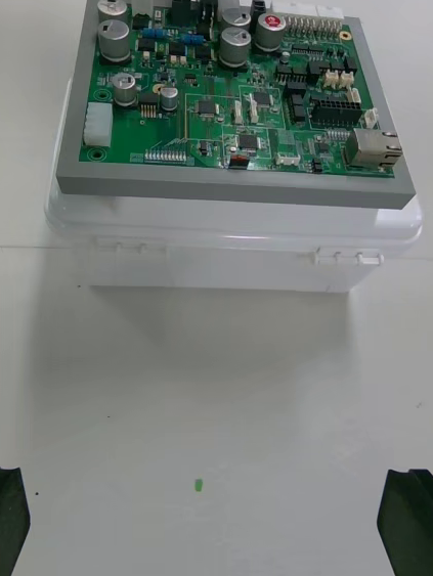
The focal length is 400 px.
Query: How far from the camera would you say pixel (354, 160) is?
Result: 8.6 inches
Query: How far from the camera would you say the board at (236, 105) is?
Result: 9.0 inches
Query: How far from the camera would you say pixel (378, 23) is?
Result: 22.5 inches
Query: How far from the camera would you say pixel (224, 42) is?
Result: 9.2 inches
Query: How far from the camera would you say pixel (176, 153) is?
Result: 8.4 inches
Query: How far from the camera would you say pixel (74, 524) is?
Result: 10.5 inches
